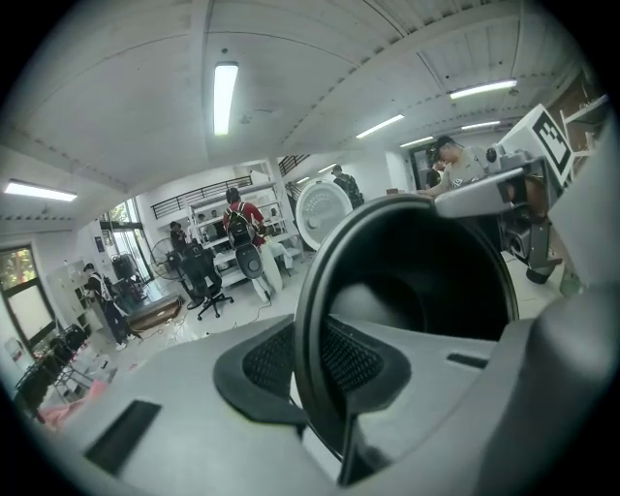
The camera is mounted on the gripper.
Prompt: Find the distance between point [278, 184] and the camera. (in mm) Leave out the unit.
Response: 3461

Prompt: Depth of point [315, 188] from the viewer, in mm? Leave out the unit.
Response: 493

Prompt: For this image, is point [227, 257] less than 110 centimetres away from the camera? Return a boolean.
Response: False

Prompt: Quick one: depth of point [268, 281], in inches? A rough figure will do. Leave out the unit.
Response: 88

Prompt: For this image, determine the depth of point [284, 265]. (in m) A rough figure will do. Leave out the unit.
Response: 2.83

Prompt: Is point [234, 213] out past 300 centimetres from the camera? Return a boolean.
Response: False

